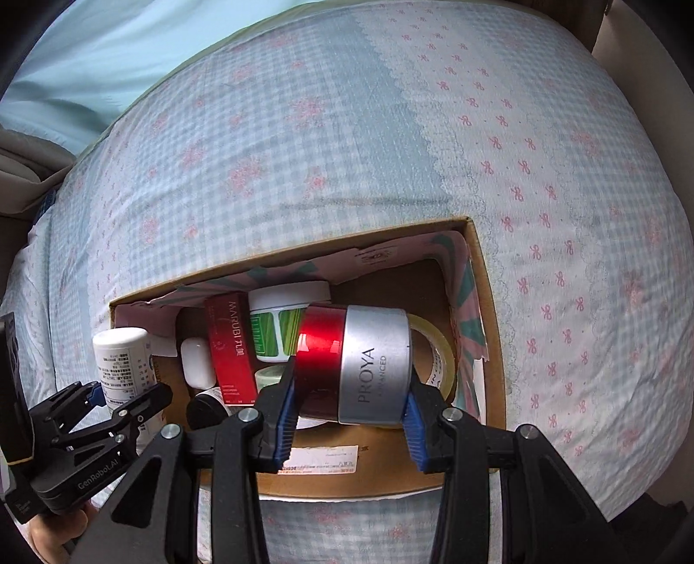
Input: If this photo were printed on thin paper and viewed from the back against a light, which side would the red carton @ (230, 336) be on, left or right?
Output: Right
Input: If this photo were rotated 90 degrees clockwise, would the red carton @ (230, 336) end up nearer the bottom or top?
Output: Top
